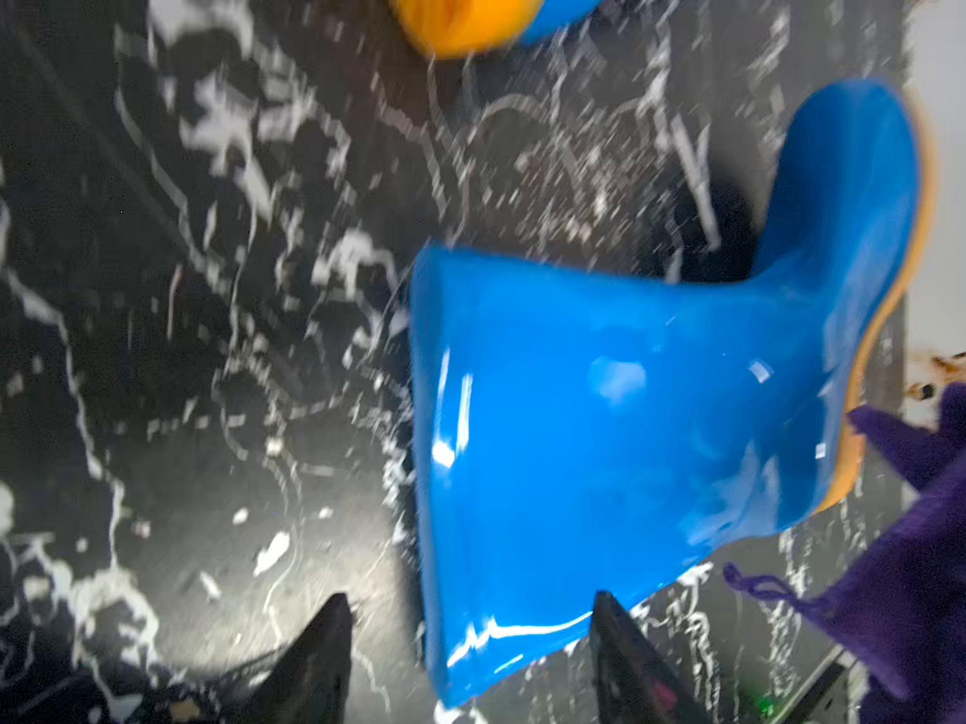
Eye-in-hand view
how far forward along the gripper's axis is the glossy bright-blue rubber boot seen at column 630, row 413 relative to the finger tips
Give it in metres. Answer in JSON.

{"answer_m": 0.102}

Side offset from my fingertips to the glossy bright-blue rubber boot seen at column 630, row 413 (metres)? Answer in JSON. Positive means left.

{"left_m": -0.070}

